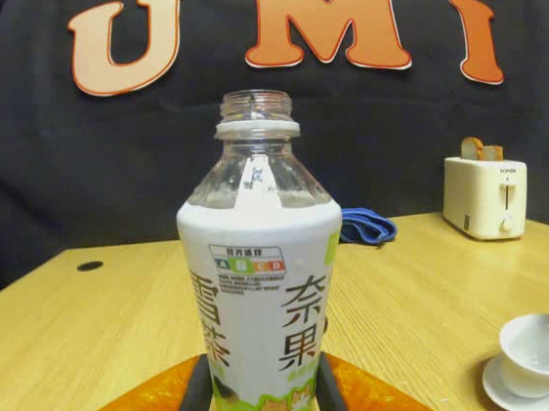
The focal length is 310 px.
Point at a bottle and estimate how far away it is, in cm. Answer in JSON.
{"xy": [258, 215], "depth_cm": 8.7}
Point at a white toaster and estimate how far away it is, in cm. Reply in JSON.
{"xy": [484, 184], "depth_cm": 44.8}
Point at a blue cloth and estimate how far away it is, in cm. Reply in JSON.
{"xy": [366, 227], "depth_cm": 56.0}
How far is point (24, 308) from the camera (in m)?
0.361
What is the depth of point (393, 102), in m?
0.566
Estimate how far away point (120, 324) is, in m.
0.333
